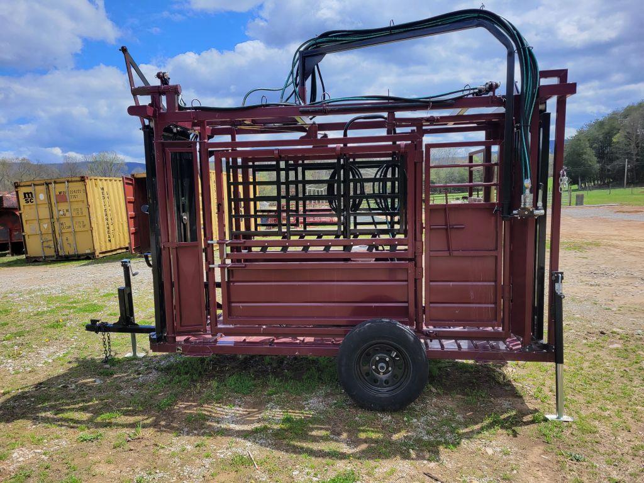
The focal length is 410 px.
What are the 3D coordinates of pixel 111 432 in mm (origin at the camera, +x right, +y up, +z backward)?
(-1939, -1760, -3764)

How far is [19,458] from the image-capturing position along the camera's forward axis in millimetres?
3424

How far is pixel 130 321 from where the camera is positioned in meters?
4.99

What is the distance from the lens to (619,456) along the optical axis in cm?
325

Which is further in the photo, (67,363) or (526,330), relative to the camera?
(67,363)

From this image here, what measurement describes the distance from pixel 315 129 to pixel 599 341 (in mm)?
4754

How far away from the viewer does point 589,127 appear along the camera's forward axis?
195 ft

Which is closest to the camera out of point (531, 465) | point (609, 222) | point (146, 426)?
point (531, 465)

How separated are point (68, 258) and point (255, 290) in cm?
1300

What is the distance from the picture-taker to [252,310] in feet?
14.4

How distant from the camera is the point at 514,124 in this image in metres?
3.85

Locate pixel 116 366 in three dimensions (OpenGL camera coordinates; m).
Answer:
(-2.64, -1.60, -5.24)

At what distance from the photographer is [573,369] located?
4758 mm

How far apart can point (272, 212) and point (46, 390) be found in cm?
329

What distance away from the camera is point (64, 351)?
577cm

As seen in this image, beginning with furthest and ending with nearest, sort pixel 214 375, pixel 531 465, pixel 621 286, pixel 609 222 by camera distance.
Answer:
1. pixel 609 222
2. pixel 621 286
3. pixel 214 375
4. pixel 531 465

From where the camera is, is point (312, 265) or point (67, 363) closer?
point (312, 265)

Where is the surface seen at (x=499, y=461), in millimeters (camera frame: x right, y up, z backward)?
(1399, -1737, -3227)

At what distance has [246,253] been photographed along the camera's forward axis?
4320 mm

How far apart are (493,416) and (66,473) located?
3.67 meters

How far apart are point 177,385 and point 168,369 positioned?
55cm

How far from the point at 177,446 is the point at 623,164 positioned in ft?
208

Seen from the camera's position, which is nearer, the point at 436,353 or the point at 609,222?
the point at 436,353
